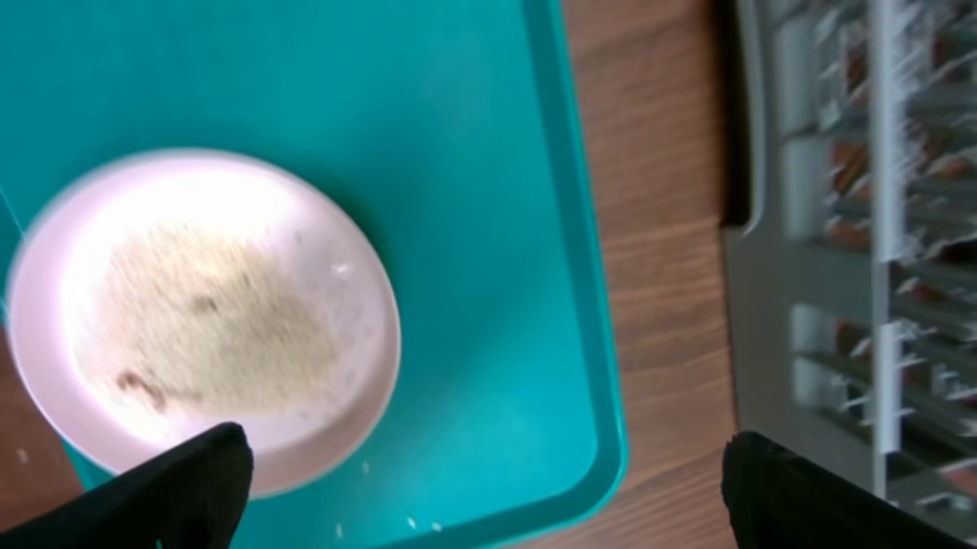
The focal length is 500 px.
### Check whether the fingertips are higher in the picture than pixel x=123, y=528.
Yes.

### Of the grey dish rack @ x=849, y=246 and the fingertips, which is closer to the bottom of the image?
The fingertips are nearer the bottom of the image than the grey dish rack @ x=849, y=246.

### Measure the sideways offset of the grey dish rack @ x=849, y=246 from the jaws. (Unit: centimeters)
17 cm right, more or less.

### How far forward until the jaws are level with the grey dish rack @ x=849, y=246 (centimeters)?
14 cm or so.

